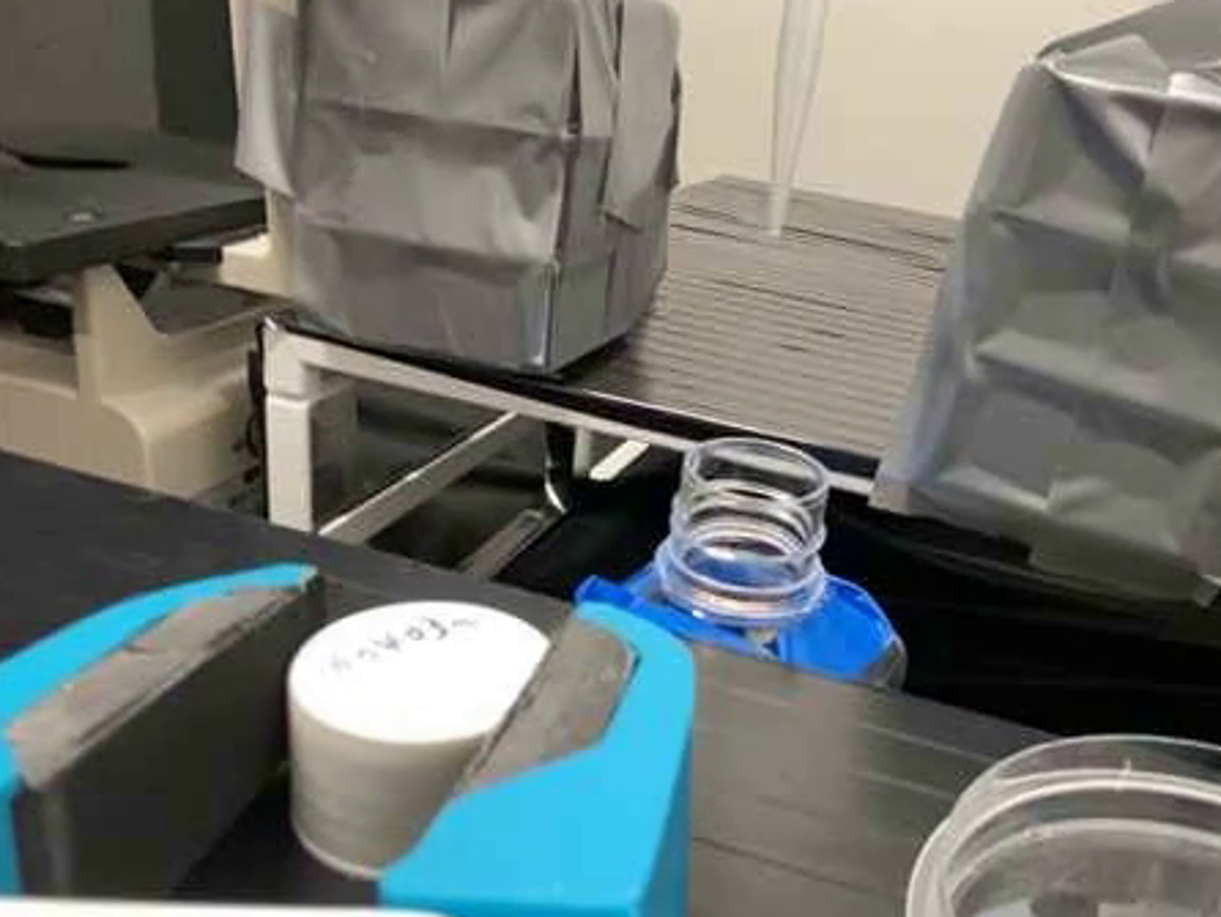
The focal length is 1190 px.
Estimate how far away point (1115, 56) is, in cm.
28.4
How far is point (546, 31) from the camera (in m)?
0.333
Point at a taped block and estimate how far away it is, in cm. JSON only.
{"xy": [455, 149], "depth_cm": 34.9}
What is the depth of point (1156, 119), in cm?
27.7
